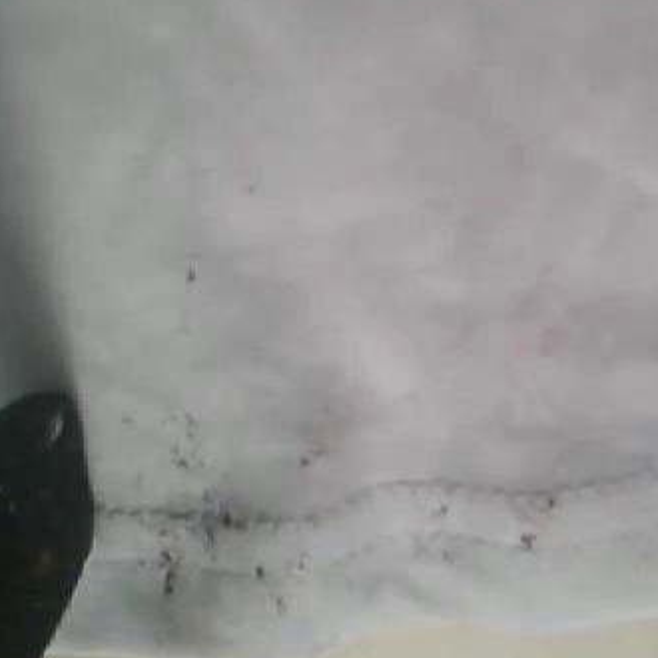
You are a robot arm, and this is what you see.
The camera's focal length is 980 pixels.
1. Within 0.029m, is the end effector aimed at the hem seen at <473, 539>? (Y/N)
Y.
